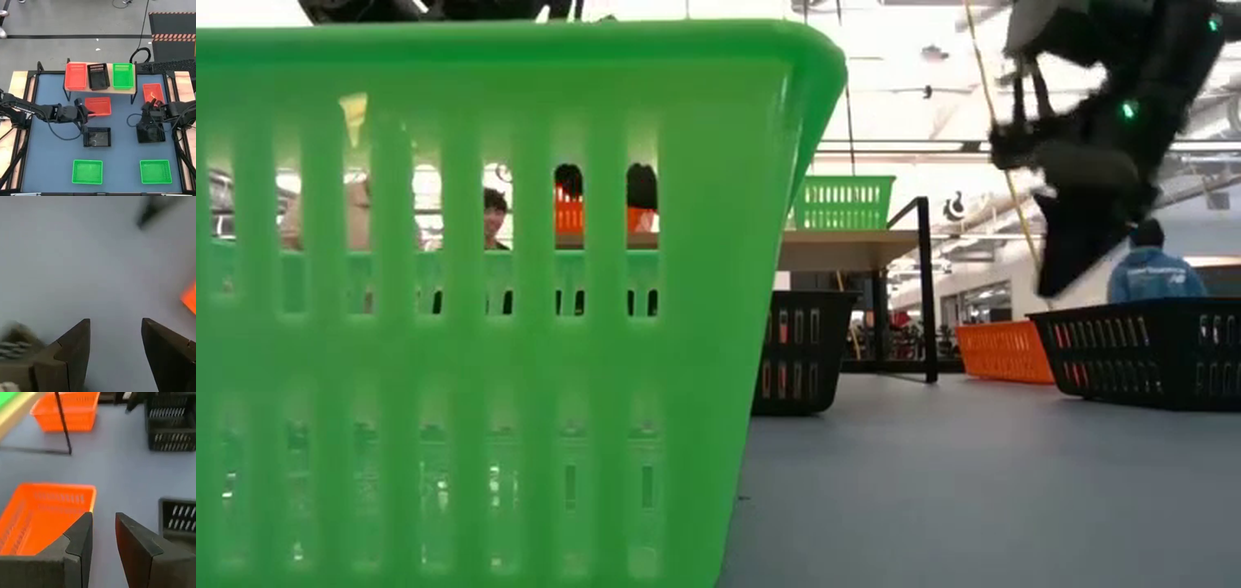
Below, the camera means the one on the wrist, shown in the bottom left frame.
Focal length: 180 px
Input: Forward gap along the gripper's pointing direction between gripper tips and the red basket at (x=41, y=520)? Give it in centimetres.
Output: Estimated 14.7 centimetres.
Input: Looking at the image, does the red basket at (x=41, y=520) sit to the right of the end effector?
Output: No.
